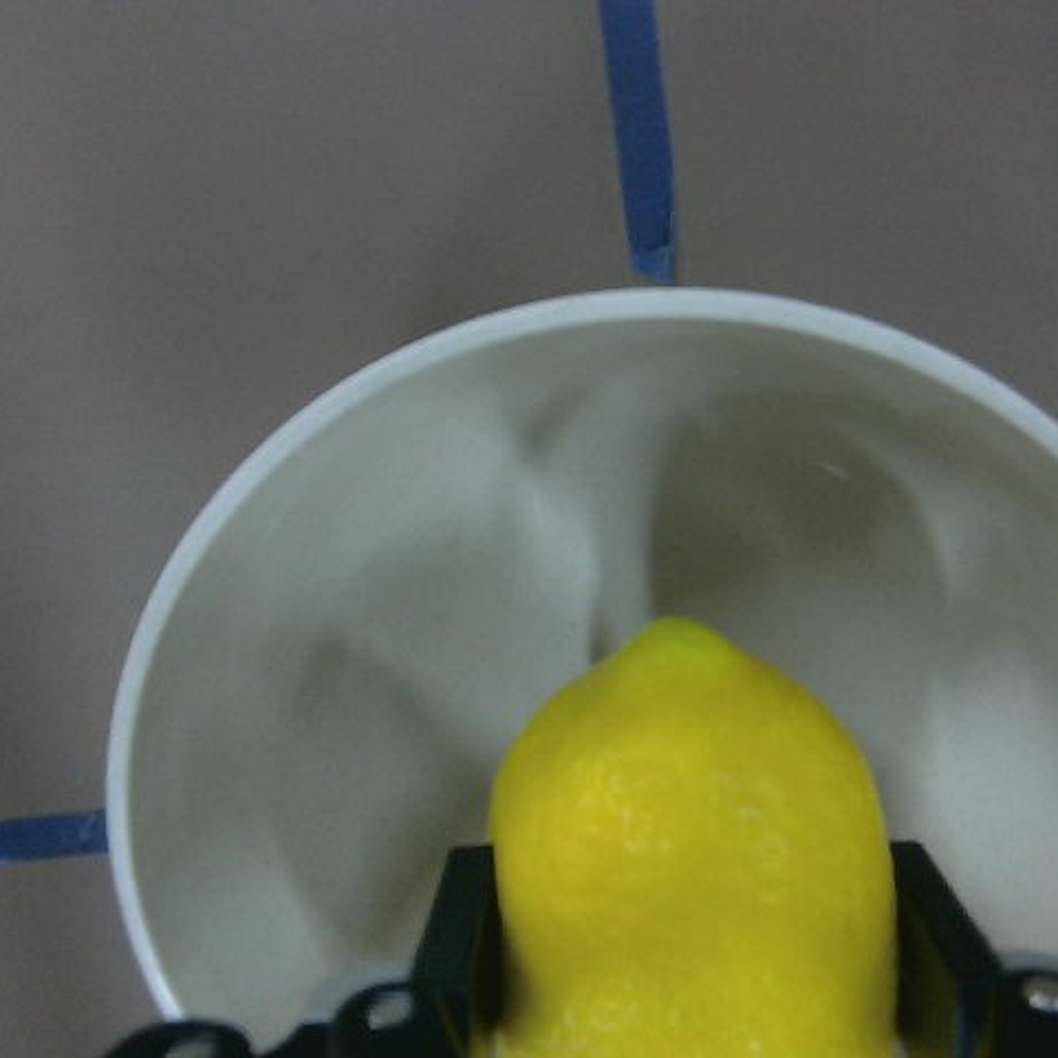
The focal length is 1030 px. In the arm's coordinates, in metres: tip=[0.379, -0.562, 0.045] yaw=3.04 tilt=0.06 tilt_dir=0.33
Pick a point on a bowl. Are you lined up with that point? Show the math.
Bowl: at (360, 640)
Going straight down, the gripper lands at: (683, 898)
Gap right in the picture ≈ -0.057 m
Gap up in the picture ≈ 0.035 m
Picture right, in the arm's axes = (cos(yaw), sin(yaw)) = (cos(3.04), sin(3.04)) = (-0.995, 0.101)
Picture up, in the arm's axes = (-sin(yaw), cos(yaw)) = (-0.101, -0.995)
Move = gap right * picture right + gap up * picture up = -0.057 * (-0.995, 0.101) + 0.035 * (-0.101, -0.995) = (0.053, -0.041) m
New position = tip + move = (0.379, -0.562) + (0.053, -0.041) = (0.432, -0.603) m
Distance to move = sqrt(0.053^2 + (-0.041)^2) = 0.067 m
Lined up (within 0.02 m)? 0.067 >= 0.02, so no
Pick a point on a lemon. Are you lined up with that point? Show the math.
Lemon: at (682, 847)
Going straight down, the gripper lands at: (683, 898)
Gap right in the picture ≈ 0.000 m
Gap up in the picture ≈ 0.021 m
Picture right, in the arm's axes = (cos(yaw), sin(yaw)) = (cos(3.04), sin(3.04)) = (-0.995, 0.101)
Picture up, in the arm's axes = (-sin(yaw), cos(yaw)) = (-0.101, -0.995)
Move = gap right * picture right + gap up * picture up = 0.000 * (-0.995, 0.101) + 0.021 * (-0.101, -0.995) = (-0.002, -0.021) m
New position = tip + move = (0.379, -0.562) + (-0.002, -0.021) = (0.377, -0.583) m
Distance to move = sqrt((-0.002)^2 + (-0.021)^2) = 0.021 m
Lined up (within 0.02 m)? 0.021 >= 0.02, so no
